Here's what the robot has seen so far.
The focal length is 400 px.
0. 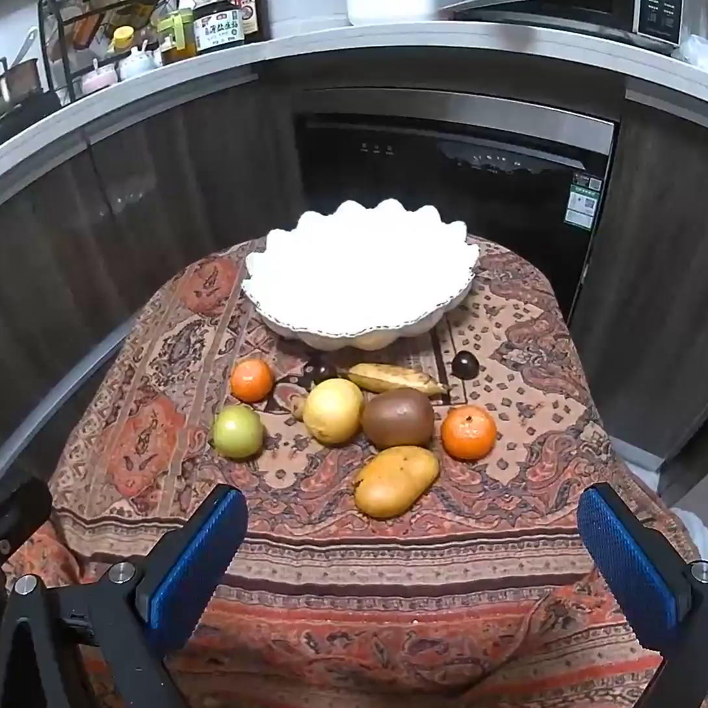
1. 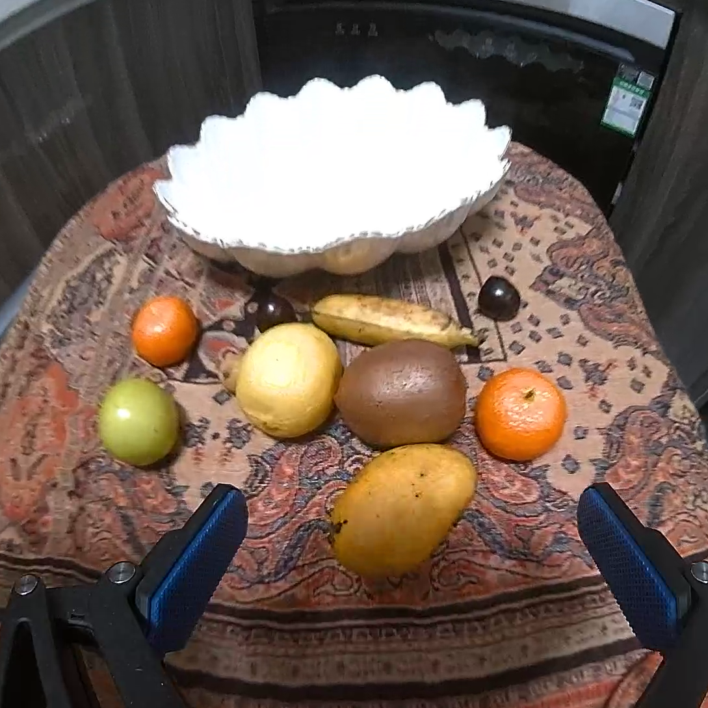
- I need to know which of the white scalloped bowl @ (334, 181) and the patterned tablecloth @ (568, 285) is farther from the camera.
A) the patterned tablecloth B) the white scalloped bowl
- B
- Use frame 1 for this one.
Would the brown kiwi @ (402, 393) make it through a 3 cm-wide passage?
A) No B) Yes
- A
